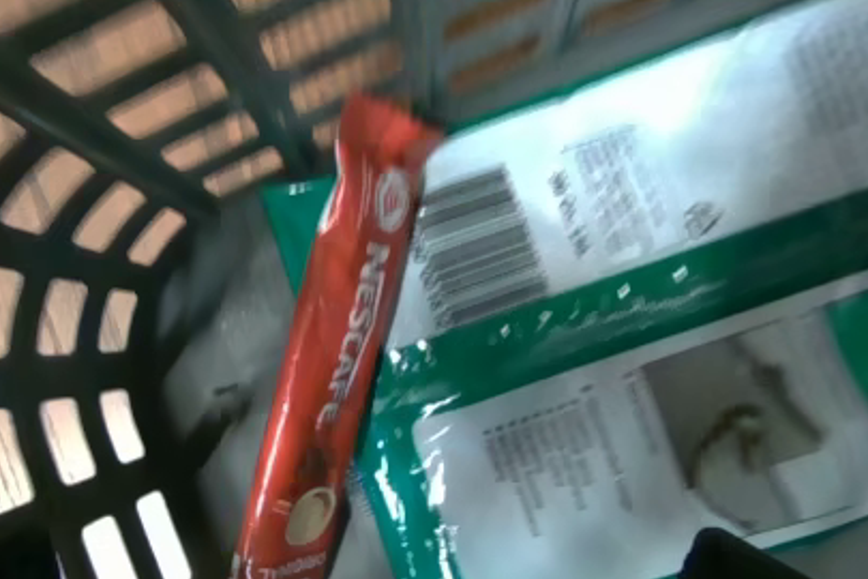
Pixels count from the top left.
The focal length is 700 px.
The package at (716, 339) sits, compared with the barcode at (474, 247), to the right in the photo.
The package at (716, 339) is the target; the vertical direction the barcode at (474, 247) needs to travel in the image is down.
